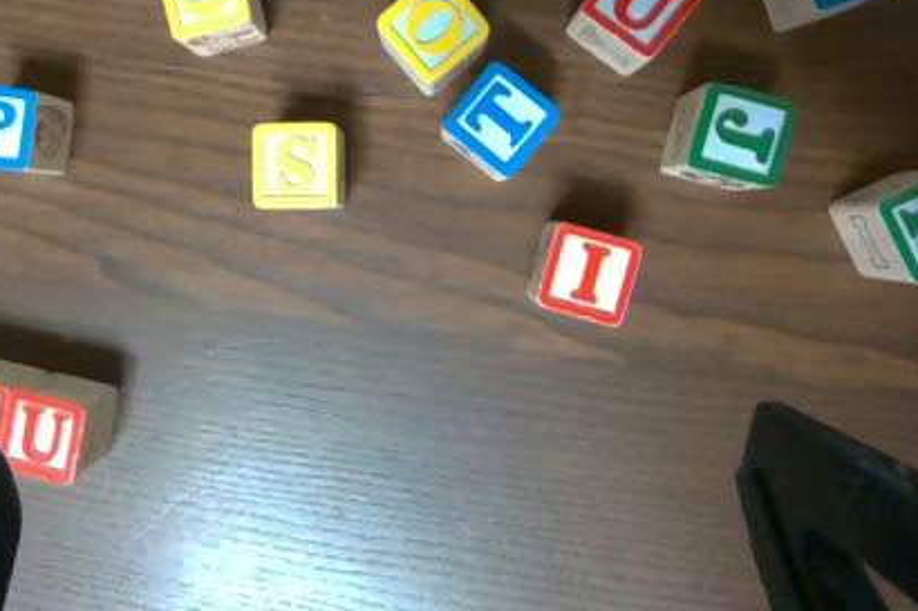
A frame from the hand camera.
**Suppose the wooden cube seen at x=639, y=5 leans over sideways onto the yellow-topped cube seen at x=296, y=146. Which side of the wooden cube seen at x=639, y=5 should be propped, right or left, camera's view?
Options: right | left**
left

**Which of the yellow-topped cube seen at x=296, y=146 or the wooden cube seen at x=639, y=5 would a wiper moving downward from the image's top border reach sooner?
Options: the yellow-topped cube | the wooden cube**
the wooden cube

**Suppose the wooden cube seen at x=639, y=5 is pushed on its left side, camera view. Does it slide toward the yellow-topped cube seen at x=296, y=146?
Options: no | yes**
no

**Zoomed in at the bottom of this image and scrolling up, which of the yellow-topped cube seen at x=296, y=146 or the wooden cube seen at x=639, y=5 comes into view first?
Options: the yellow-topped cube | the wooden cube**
the yellow-topped cube

